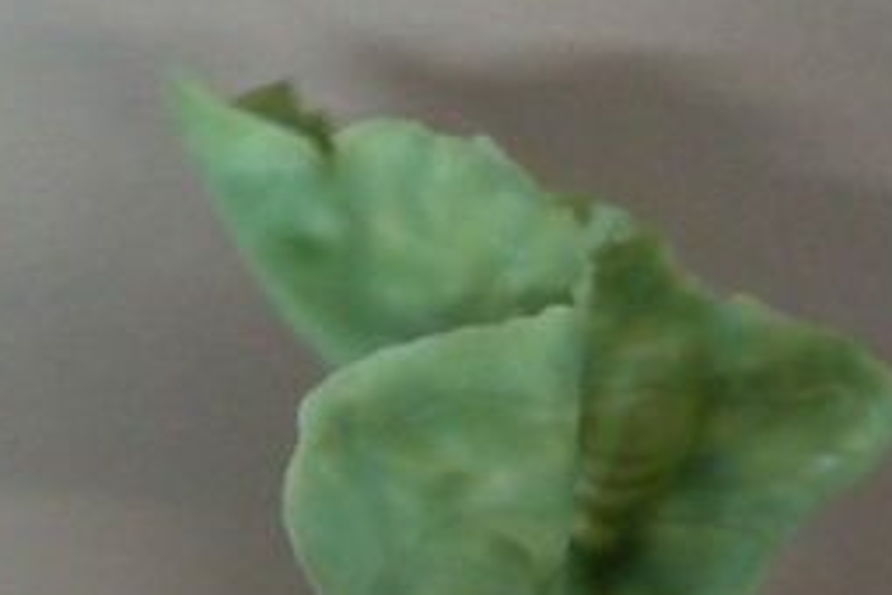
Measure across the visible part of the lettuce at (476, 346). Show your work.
True size ≈ 5.2 cm
Endpoints: (309, 572), (584, 201)
Apparent size = sqrt((584 - 309)^2 + (572 - 201)^2) = 462 px
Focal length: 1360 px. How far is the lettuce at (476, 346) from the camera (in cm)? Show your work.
Distance from the camera = focal length * true size / apparent size = 1360 * 5.2 / 462 = 15.3 cm
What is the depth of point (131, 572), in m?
0.263
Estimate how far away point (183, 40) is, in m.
0.218
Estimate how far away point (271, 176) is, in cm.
16.4
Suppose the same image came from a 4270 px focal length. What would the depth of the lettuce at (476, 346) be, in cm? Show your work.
Distance from the camera = focal length * true size / apparent size = 4270 * 5.2 / 462 = 48.1 cm
